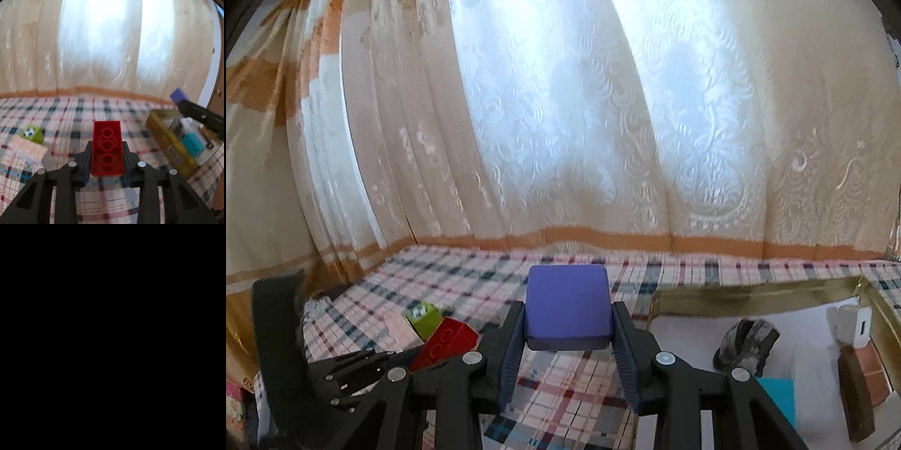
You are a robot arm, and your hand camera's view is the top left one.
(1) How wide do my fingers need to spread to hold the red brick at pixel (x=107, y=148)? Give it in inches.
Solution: roughly 1.2 inches
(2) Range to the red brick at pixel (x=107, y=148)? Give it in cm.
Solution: roughly 11.1 centimetres
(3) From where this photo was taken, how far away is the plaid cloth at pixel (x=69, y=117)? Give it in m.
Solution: roughly 0.266 metres
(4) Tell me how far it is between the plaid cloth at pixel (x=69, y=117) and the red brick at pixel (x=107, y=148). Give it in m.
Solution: roughly 0.187 metres
